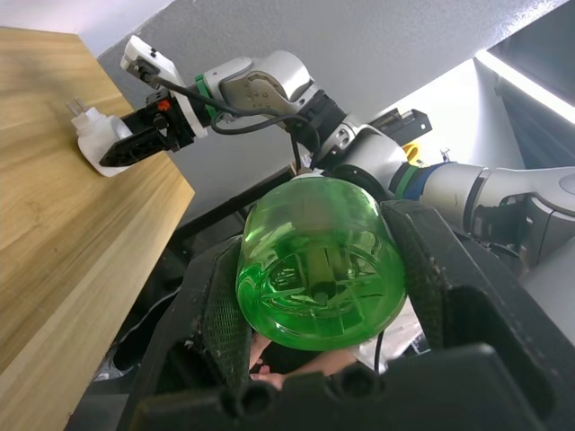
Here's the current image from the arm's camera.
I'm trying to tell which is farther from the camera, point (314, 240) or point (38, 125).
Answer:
Point (38, 125)
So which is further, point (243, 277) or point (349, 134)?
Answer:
Point (349, 134)
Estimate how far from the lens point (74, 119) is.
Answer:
36.6 cm
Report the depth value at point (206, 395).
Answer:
6.2 cm
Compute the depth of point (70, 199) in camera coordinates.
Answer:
33.1 cm
